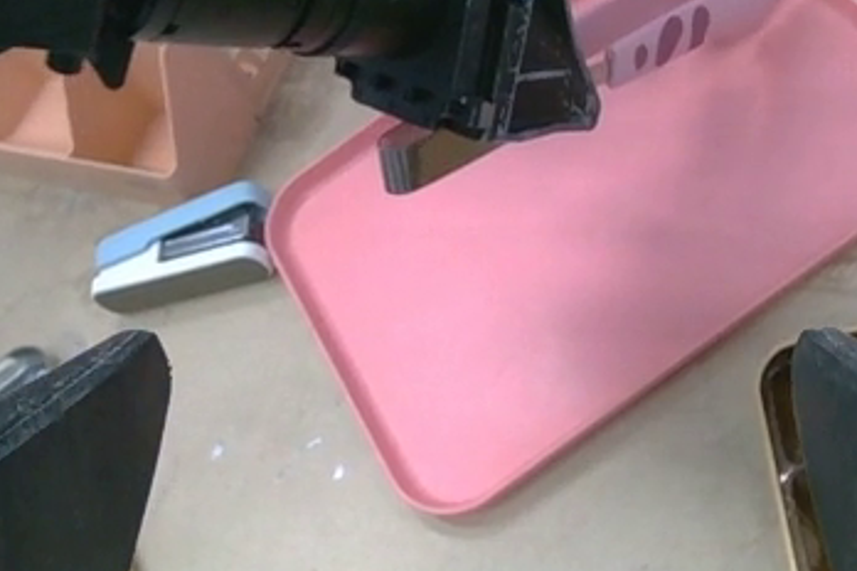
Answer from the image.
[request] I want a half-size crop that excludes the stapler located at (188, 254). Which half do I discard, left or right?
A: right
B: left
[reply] B
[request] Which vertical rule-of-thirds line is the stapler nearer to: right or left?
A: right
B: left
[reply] B
